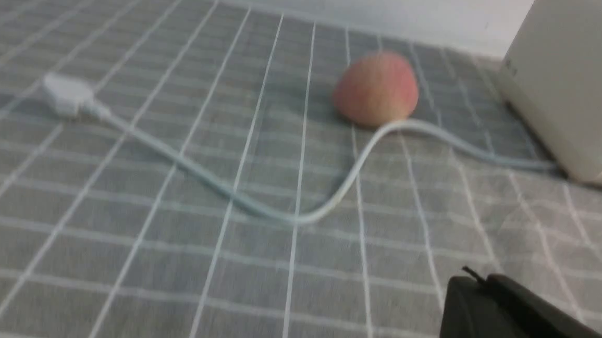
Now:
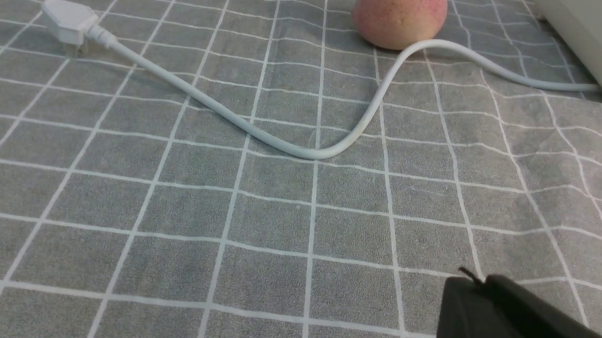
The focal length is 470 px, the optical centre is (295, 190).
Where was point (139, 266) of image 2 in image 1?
[118, 322]
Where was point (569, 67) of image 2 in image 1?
[532, 146]
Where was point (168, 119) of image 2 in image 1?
[155, 184]
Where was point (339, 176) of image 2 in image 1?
[317, 241]
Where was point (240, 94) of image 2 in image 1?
[225, 163]
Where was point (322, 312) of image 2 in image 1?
out of view
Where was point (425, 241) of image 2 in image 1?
[399, 304]
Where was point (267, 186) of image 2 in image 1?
[247, 248]
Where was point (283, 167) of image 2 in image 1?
[263, 231]
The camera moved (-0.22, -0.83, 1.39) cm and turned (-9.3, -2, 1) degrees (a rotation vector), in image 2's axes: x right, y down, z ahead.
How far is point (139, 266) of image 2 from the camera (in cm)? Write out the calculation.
In image 1: (118, 322)
Lens distortion: small
Corrected for the turn = (118, 322) rotated by (9.3, 2, -1) degrees = (143, 244)
Disparity in y = 244 - 266 = -22 px
Pixels from centre = 244 - 190 = 54 px
Depth = (focal length * move down - pixels from centre * move ahead) / disparity = (470 * (-0.83) - 54 * 1.39) / (-22) = (-390.1 - 75.06) / (-22) = -465.16 / (-22) = 21.1 cm
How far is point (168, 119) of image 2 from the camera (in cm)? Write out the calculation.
In image 1: (155, 184)
Lens distortion: small
Corrected for the turn = (155, 184) rotated by (9.3, 2, -1) degrees = (170, 110)
Disparity in y = 110 - 119 = -9 px, too small to triangulate
Depth by eye ~ 29.0 cm
